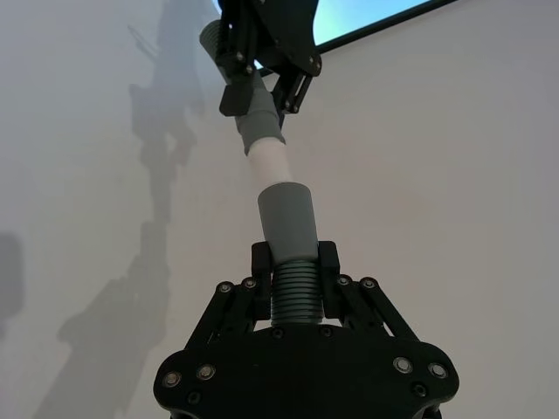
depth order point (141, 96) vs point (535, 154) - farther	point (535, 154)
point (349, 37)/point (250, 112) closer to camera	point (250, 112)
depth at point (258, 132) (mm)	199
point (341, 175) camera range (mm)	569
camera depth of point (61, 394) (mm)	185
